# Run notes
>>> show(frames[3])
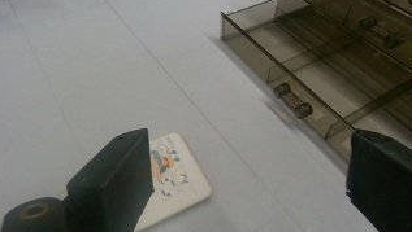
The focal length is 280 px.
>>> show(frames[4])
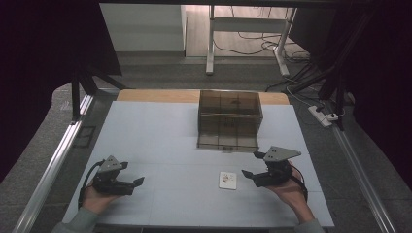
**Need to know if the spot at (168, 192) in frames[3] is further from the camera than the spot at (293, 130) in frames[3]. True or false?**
False.

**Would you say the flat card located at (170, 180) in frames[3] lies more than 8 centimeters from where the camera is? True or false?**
True.

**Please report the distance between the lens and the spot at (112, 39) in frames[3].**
29.2 centimeters.

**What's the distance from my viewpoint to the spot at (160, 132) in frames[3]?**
21.5 centimeters.

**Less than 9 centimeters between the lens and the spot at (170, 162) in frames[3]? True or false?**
False.

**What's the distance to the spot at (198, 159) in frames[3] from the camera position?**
19.9 centimeters.

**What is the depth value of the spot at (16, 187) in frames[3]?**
18.7 centimeters.

